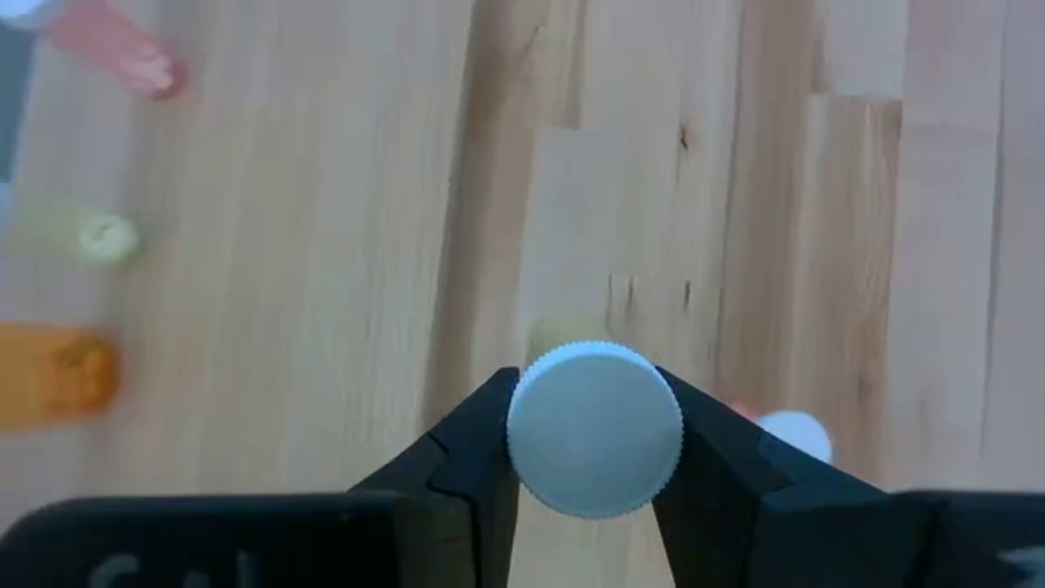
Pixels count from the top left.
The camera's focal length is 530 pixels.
- Would a ruler show the white cap as wider than 1 cm?
(A) Yes (B) No
- (A)
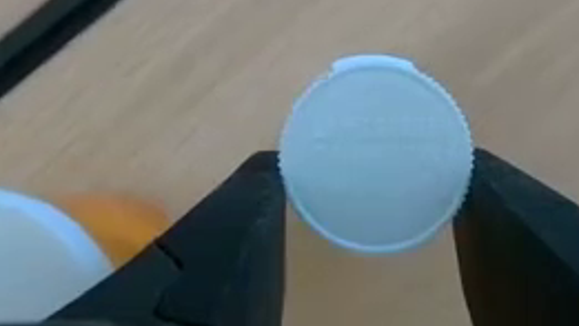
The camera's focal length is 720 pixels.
- Would a ruler show the white-capped bottle seen at (376, 154) as wider than 6 cm?
(A) No (B) Yes
- (A)
